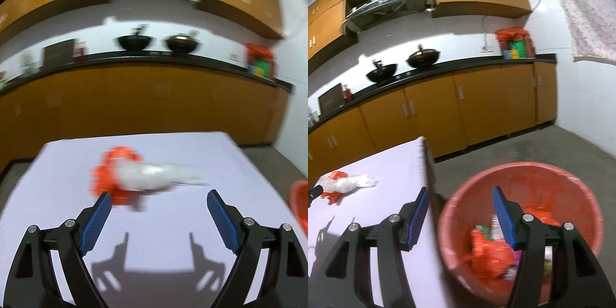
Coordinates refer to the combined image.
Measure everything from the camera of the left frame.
At what distance from the camera does the spot at 84,56 appear?
Roughly 103.6 centimetres from the viewpoint.
Looking at this photo, would you say the crumpled orange bag near 111,176 is nearer to the camera than the spot at 266,144? Answer yes or no.
yes
farther from camera: the spot at 82,76 than the white table near 53,201? Answer yes or no.
yes
